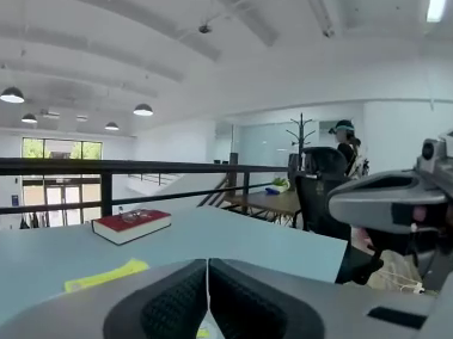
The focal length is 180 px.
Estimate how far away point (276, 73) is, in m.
3.288
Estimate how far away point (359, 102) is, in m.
2.373
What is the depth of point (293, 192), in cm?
196.7
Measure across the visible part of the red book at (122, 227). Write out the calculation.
Physical size ≈ 28.8 cm
Endpoints: (96, 234), (170, 216)
Size in the image = √((170 - 96)² + (234 - 216)²) = 76 px
